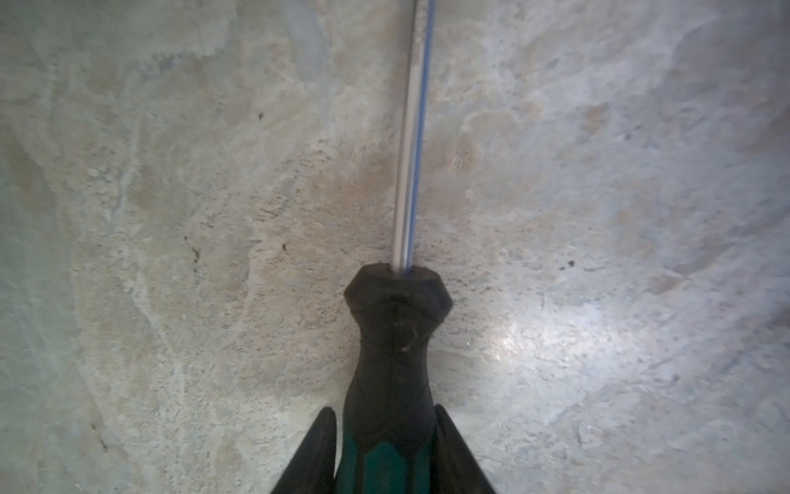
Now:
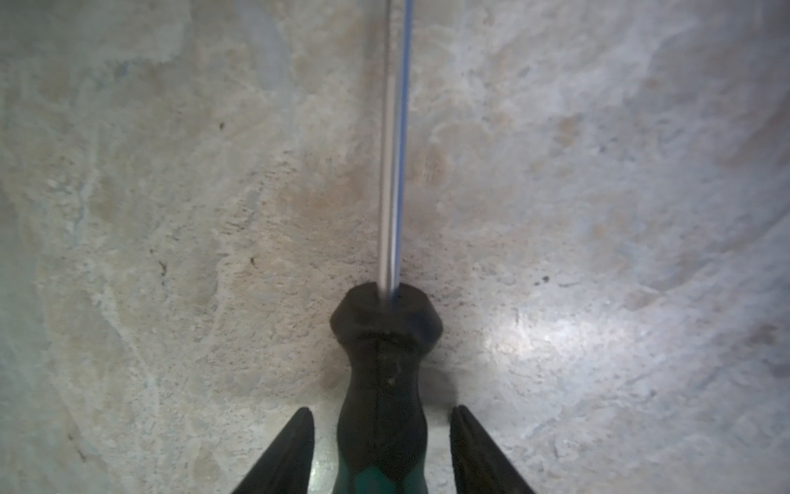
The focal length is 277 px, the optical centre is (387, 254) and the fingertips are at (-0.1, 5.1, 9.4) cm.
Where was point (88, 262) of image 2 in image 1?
[122, 249]
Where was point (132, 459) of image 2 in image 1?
[154, 448]
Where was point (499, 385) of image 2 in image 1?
[524, 370]
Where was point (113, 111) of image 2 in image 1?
[156, 102]
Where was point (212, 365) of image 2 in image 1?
[239, 351]
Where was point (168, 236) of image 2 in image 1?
[203, 223]
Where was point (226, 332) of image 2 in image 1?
[254, 318]
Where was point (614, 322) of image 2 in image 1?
[639, 306]
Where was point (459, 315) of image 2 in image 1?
[486, 300]
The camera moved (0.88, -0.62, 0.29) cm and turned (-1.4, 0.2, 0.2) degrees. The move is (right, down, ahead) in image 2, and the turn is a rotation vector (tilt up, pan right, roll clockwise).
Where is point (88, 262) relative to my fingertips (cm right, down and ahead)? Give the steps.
Match in image 1: (122, 249)
Lens distortion: small
Without the rotation = (122, 249) rotated by (1.4, -0.2, -0.2) degrees = (120, 243)
Shift in x = 120 - 88 = 32 px
Pixels from centre = 120 - 387 = -267 px
Depth = (focal length × move right - pixels from centre × move ahead) / shift = (277 × 0.88 - (-267) × 0.29) / 32 = (243.76 - (-77.43)) / 32 = 321.19 / 32 = 10.0 cm
Right of the camera = (x - centre x) × depth / focal length = (88 - 387) × 10.0 / 277 = -10.8 cm
Down from the camera = (y - centre y) × depth / focal length = (262 - 254) × 10.0 / 277 = 0.3 cm
Offset = (right, down, depth) - fingertips = (-10.8, 0.3, 10.0) - (-0.1, 5.1, 9.4) = (-10.7, -4.8, 0.6) cm
Between the fingers? no
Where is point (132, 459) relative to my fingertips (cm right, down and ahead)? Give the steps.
Match in image 1: (154, 448)
Lens distortion: small
Without the rotation = (154, 448) rotated by (1.4, -0.2, -0.2) degrees = (157, 439)
Shift in x = 157 - 132 = 25 px
Pixels from centre = 157 - 387 = -230 px
Depth = (focal length × move right - pixels from centre × move ahead) / shift = (277 × 0.88 - (-230) × 0.29) / 25 = (243.76 - (-66.7)) / 25 = 310.46 / 25 = 12.4 cm
Right of the camera ≈ -11.5 cm
Down from the camera ≈ 8.6 cm
Offset = (right, down, depth) - fingertips = (-11.5, 8.6, 12.4) - (-0.1, 5.1, 9.4) = (-11.4, 3.5, 3.0) cm
Between the fingers? no
